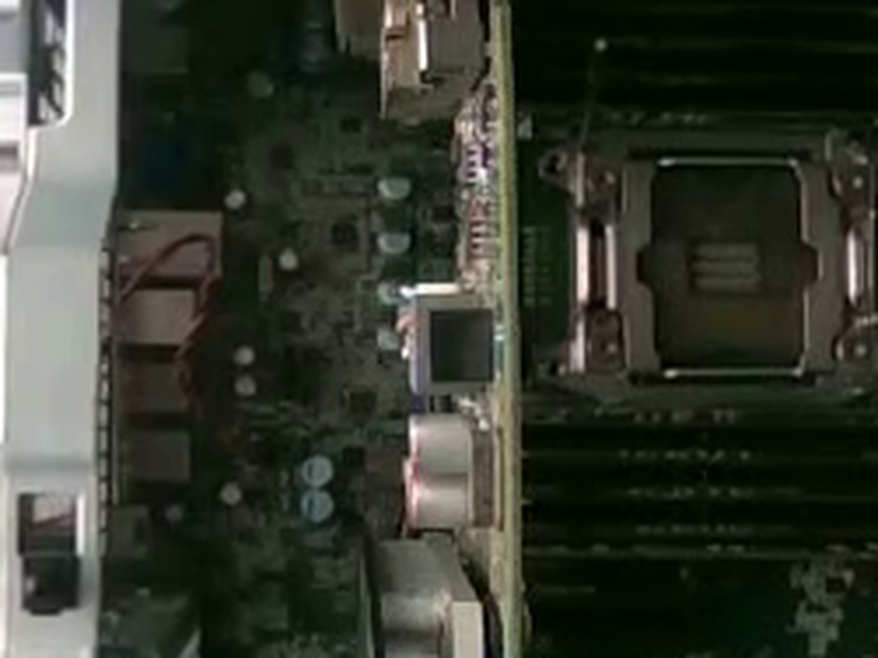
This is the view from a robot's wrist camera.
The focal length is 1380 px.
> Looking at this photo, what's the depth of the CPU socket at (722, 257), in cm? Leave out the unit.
38
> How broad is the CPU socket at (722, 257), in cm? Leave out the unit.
8
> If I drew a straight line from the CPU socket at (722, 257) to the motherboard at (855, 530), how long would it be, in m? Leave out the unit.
0.08
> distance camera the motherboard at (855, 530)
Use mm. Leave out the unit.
380
